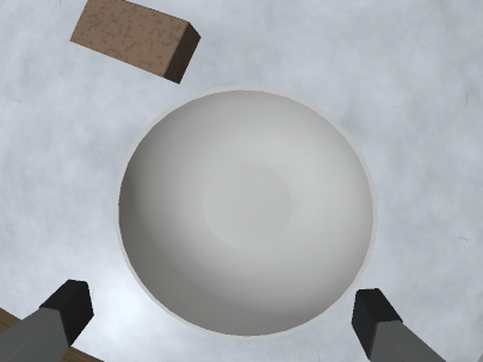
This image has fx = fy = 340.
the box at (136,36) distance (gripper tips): 166 millimetres
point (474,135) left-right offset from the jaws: Right by 186 millimetres
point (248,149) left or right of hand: Right
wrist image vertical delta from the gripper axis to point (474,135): Up by 60 millimetres
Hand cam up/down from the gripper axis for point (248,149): Up
